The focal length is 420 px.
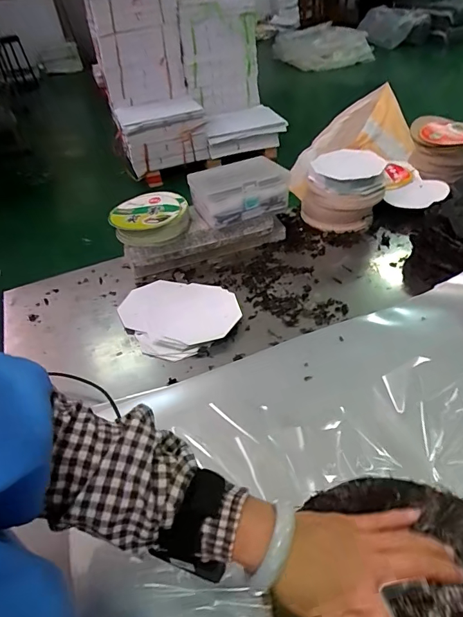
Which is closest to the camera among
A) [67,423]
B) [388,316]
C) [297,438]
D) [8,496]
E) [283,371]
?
[8,496]

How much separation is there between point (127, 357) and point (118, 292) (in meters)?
0.174

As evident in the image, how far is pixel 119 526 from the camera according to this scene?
333 millimetres

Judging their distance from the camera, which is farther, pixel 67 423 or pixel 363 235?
pixel 363 235

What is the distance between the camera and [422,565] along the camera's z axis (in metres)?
0.334

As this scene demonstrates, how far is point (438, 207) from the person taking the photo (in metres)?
0.809

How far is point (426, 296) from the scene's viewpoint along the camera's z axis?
70.6 cm

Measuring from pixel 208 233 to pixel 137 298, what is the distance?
0.186 metres

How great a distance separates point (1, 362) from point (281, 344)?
420mm

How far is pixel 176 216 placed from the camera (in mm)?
783

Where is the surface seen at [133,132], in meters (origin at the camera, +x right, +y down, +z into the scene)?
(-0.533, -0.960, 2.279)

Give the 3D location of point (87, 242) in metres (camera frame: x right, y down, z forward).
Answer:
(-0.751, -0.343, 2.180)

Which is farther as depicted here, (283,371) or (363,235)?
(363,235)

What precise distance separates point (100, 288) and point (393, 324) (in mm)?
544

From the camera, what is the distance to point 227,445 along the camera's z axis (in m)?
0.590

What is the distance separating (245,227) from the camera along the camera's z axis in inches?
32.83

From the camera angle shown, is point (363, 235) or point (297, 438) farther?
point (363, 235)

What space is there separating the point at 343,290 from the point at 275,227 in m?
0.206

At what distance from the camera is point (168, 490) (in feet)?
1.094

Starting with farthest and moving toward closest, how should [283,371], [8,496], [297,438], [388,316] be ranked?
[388,316]
[283,371]
[297,438]
[8,496]

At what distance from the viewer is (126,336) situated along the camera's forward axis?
72.0cm

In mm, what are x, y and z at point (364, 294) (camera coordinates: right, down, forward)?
(238, -26, 751)

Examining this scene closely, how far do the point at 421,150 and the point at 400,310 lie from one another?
487 mm
